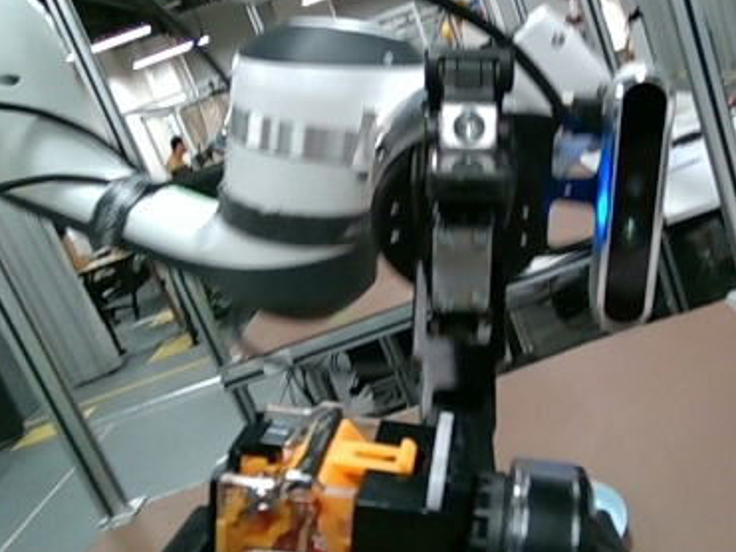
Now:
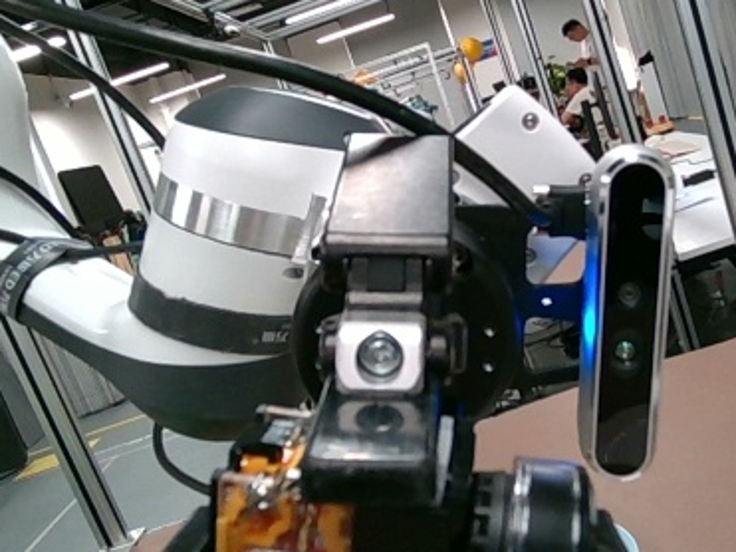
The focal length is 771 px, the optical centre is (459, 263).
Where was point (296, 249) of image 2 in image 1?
moved
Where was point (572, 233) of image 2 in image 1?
moved
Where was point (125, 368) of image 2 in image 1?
moved
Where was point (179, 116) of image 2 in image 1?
moved
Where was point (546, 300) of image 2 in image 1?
moved
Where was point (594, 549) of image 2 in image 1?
on the gripper
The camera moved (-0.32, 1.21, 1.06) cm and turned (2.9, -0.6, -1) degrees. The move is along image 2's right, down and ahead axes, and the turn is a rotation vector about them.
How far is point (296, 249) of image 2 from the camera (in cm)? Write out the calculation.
In image 1: it moved, so can't triangulate
Depth by eye ≈ 28.6 cm
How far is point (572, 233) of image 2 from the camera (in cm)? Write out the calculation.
In image 1: it moved, so can't triangulate
Depth by eye ≈ 22.8 cm
